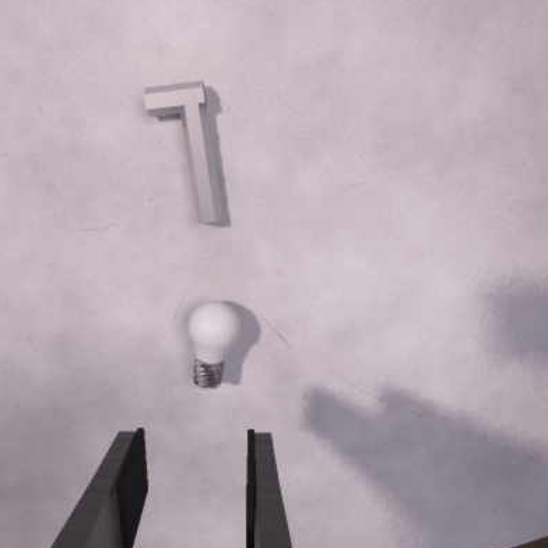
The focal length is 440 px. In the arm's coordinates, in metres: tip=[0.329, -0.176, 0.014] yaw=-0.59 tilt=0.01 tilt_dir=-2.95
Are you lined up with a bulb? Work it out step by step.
Bulb: pixel (211, 340)
Spot straight below the gripper: (215, 342)
Offset right in the picture ≈ -0.001 m
Offset up in the picture ≈ 0.000 m
Picture right, in the arm's axes = (cos(yaw), sin(yaw)) = (cos(-0.59), sin(-0.59)) = (0.831, -0.556)
Picture up, in the arm's axes = (-sin(yaw), cos(yaw)) = (0.556, 0.831)
Move = offset right · picture right + offset up · picture up = -0.001 · (0.831, -0.556) + 0.000 · (0.556, 0.831) = (-0.001, 0.001) m
New position = tip + move = (0.329, -0.176) + (-0.001, 0.001) = (0.328, -0.175) m
Distance to move = √((-0.001)² + 0.001²) = 0.001 m
Lined up (within 0.02 m)? 0.001 < 0.02, so yes
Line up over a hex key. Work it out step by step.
Hex key: pixel (195, 140)
Spot straight below the gripper: (215, 342)
Offset right in the picture ≈ -0.007 m
Offset up in the picture ≈ 0.068 m
Picture right, in the arm's axes = (cos(yaw), sin(yaw)) = (cos(-0.59), sin(-0.59)) = (0.831, -0.556)
Picture up, in the arm's axes = (-sin(yaw), cos(yaw)) = (0.556, 0.831)
Move = offset right · picture right + offset up · picture up = -0.007 · (0.831, -0.556) + 0.068 · (0.556, 0.831) = (0.032, 0.060) m
New position = tip + move = (0.329, -0.176) + (0.032, 0.060) = (0.361, -0.116) m
Distance to move = √(0.032² + 0.060²) = 0.068 m
Lined up to begin with (within 0.02 m)? 0.068 ≥ 0.02, so no
